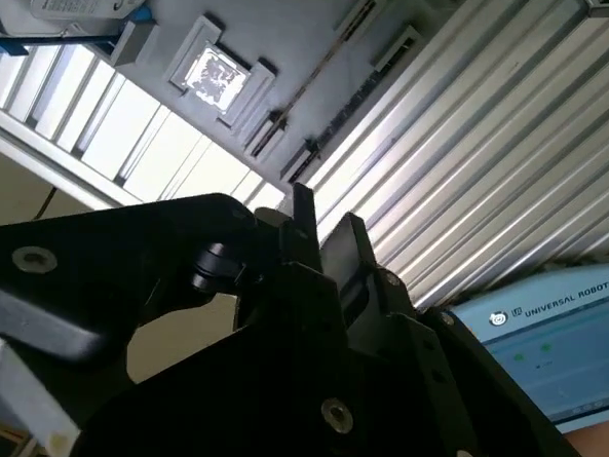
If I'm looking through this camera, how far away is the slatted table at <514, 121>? Roughly 326 mm
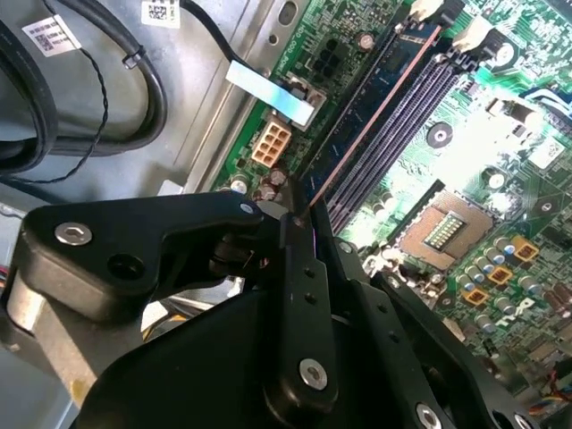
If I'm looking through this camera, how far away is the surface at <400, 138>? Roughly 156 mm
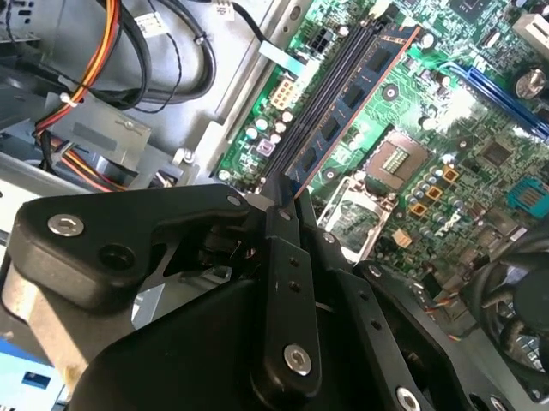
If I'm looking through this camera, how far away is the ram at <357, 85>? Roughly 144 mm
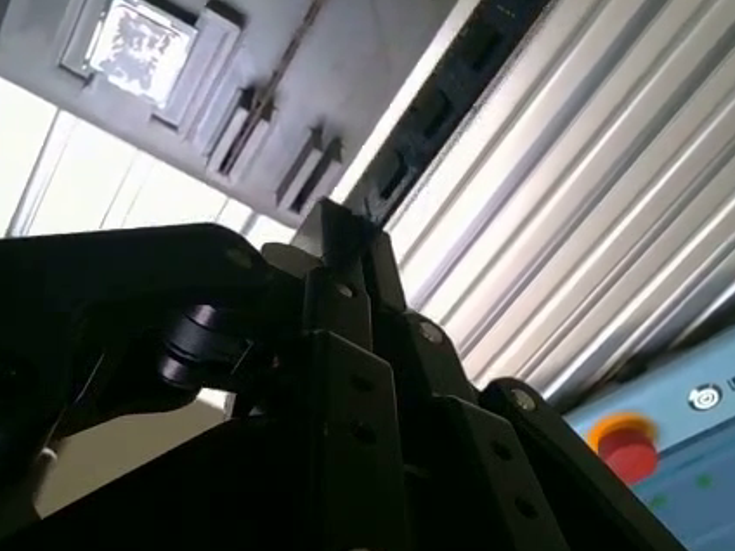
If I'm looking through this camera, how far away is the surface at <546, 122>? Roughly 322 mm
